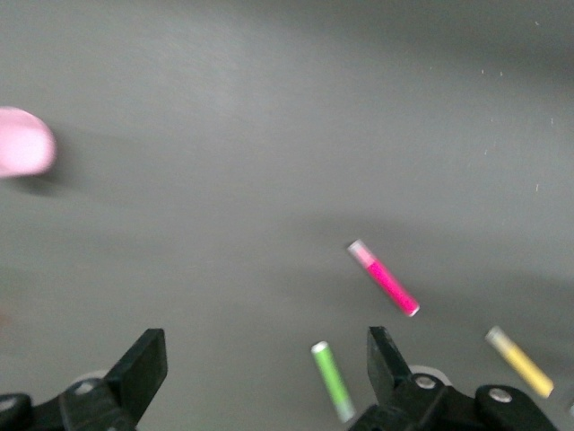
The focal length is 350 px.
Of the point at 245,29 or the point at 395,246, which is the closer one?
the point at 245,29

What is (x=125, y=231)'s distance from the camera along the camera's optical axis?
1.553 ft

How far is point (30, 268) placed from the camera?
491 mm

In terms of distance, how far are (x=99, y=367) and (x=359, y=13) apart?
60.9 cm

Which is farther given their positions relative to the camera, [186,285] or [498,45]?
[186,285]

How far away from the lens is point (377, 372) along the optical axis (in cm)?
13.3

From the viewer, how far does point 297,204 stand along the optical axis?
0.456m

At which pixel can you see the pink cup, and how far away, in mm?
[22, 153], 407 mm

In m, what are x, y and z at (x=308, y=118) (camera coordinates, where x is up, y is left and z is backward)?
(0.125, -0.024, -0.429)

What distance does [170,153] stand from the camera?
0.446 metres

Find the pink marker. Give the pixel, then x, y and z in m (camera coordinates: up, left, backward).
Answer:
(383,279), at (-0.081, -0.126, -0.469)

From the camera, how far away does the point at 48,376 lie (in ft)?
1.752

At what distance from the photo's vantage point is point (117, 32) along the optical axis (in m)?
0.413

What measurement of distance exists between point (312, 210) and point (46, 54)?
1.250ft

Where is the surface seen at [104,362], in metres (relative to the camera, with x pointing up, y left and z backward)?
(-0.217, 0.282, -0.524)

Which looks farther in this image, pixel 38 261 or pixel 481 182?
pixel 38 261

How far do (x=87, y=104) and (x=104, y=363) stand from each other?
37.5 centimetres

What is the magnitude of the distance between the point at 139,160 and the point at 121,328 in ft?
0.821

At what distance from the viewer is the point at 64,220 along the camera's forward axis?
473mm
